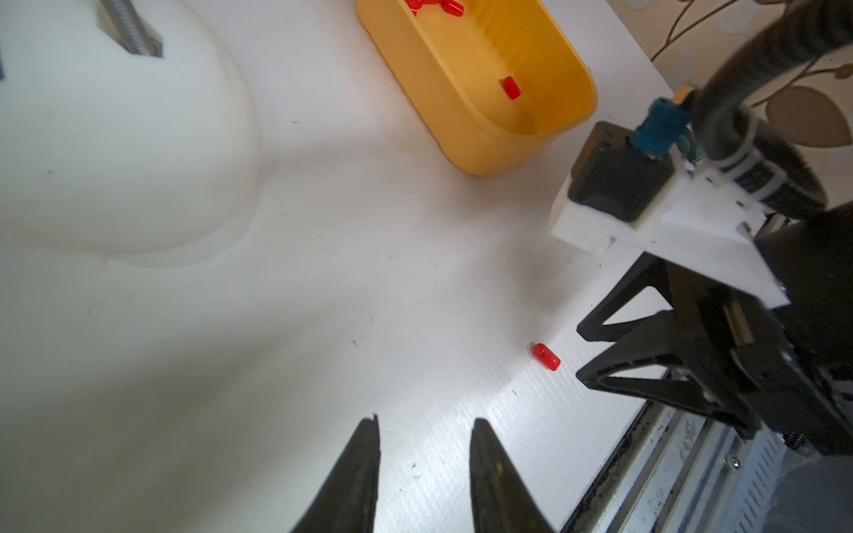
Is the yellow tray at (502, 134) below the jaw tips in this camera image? no
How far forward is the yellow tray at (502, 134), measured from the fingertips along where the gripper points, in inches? roughly 6.9 inches
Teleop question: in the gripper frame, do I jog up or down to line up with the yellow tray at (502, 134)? up
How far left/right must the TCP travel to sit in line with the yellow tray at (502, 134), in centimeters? right: 5.6 centimeters
